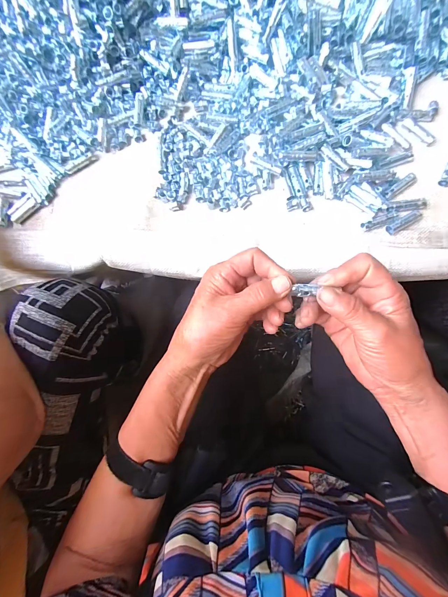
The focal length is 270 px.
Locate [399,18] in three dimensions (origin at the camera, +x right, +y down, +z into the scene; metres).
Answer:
(0.198, -0.317, 0.301)

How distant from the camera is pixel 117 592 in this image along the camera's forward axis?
0.675 ft

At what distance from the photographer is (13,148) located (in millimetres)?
363

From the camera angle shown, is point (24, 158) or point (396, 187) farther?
point (24, 158)

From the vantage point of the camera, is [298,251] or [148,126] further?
[148,126]

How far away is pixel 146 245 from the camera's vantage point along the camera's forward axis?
33.6 centimetres

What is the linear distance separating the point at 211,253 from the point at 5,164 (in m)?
0.313

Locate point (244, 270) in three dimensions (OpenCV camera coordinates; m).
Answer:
(0.018, -0.024, 0.234)

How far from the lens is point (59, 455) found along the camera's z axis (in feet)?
1.124

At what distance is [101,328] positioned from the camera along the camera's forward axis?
0.329 m

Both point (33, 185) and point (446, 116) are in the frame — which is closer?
point (446, 116)

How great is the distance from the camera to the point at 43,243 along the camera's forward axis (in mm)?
353

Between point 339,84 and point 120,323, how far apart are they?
1.382 ft

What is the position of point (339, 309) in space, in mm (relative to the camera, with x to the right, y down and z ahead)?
(95, 9, 219)

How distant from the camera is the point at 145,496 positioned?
241 millimetres

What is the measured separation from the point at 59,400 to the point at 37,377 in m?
0.041

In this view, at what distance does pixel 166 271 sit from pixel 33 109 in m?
0.274

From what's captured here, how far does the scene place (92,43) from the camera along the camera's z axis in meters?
0.319

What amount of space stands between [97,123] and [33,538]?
55.2 cm

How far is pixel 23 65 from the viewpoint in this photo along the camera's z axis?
328 millimetres

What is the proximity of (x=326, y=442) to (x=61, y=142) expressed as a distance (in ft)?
1.759
